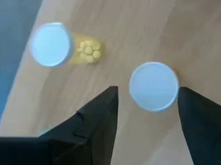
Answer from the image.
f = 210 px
[request] Is the pale-capped bottle at column 154, row 86 higher or lower than the gripper's aim point in the wrist camera, and by what distance?
[reply] Offset is 4 millimetres up.
